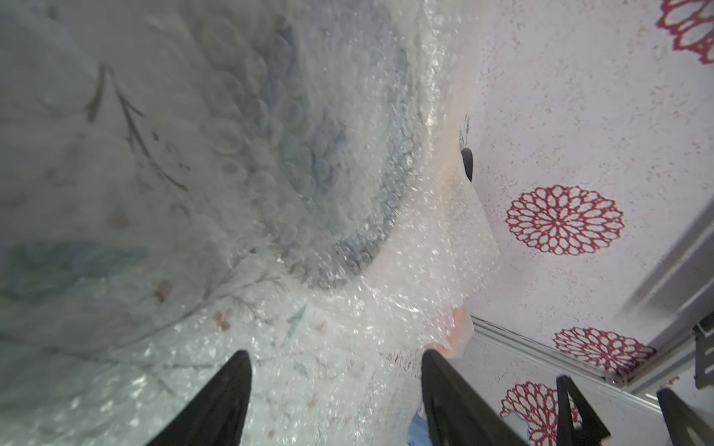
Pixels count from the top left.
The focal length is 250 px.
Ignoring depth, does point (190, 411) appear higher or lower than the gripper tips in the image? In the image, point (190, 411) appears lower than the gripper tips.
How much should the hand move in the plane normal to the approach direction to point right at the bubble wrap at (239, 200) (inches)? The gripper should go 2 inches left and 2 inches up.
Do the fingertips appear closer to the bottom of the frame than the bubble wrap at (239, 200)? Yes.
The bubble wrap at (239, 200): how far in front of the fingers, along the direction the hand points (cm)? It's 4 centimeters.
